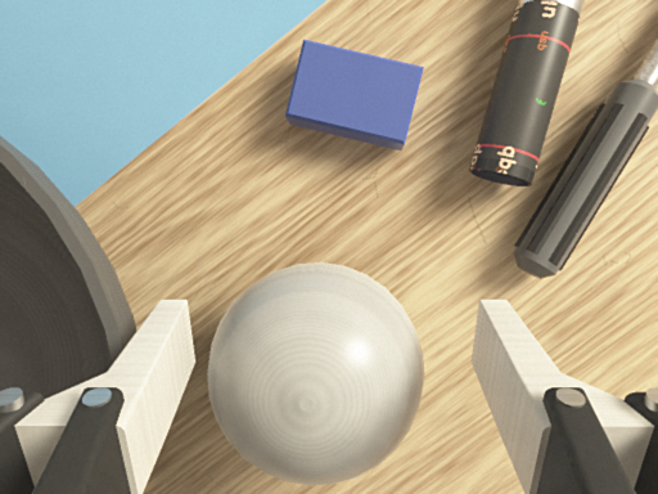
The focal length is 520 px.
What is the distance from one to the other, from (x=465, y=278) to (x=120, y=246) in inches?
4.41

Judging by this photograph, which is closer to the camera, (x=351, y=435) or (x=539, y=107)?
(x=351, y=435)

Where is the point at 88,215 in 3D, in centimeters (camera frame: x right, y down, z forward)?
(-7.9, -1.0, 17.0)

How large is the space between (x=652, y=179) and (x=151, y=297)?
0.533 ft

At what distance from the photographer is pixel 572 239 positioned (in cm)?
14.9

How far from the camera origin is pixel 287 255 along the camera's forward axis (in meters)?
0.17

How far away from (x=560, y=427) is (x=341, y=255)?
0.310 feet

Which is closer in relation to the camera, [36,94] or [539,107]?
[539,107]

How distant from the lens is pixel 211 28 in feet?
0.55

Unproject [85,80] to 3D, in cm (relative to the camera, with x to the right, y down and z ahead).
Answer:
(-7.9, -5.4, 16.9)

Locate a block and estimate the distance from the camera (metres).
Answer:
(354, 94), 0.151 metres

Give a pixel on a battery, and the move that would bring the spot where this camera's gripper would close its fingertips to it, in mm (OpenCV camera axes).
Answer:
[526, 90], offset (54, -64, 18)

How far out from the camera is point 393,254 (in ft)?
0.54

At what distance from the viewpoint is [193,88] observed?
16.7cm

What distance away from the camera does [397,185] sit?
0.541ft

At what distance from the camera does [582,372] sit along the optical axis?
164 millimetres

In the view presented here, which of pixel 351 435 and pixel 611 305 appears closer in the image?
pixel 351 435

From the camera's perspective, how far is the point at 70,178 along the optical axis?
0.17 m

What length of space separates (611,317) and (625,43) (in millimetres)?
84

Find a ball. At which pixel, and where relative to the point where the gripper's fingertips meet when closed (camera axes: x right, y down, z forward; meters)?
(315, 373), offset (-0.004, 0.006, -0.015)
